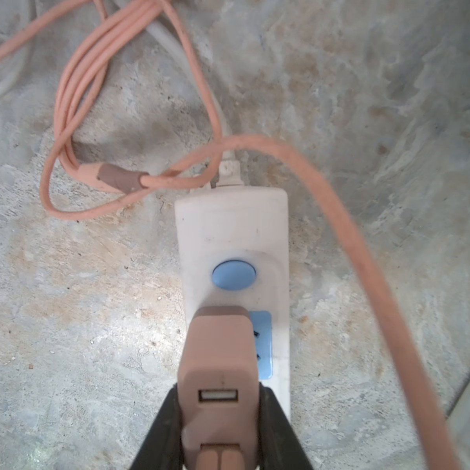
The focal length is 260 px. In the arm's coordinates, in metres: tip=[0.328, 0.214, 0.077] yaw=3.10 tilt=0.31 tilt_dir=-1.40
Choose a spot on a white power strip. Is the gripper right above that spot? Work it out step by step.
White power strip: pixel (232, 228)
Going straight down, the gripper lands at: (225, 400)
Offset right in the image ~ 0.001 m
Offset up in the image ~ 0.055 m
Image right, in the arm's axes = (cos(yaw), sin(yaw)) = (cos(3.10), sin(3.10)) = (-0.999, 0.042)
Image up, in the arm's axes = (-sin(yaw), cos(yaw)) = (-0.042, -0.999)
Move = offset right * image right + offset up * image up = 0.001 * (-0.999, 0.042) + 0.055 * (-0.042, -0.999) = (-0.003, -0.055) m
Target = tip + move = (0.328, 0.214) + (-0.003, -0.055) = (0.325, 0.159) m
Distance to move = sqrt((-0.003)**2 + (-0.055)**2) = 0.055 m
Lined up (within 0.02 m)? 0.055 >= 0.02, so no
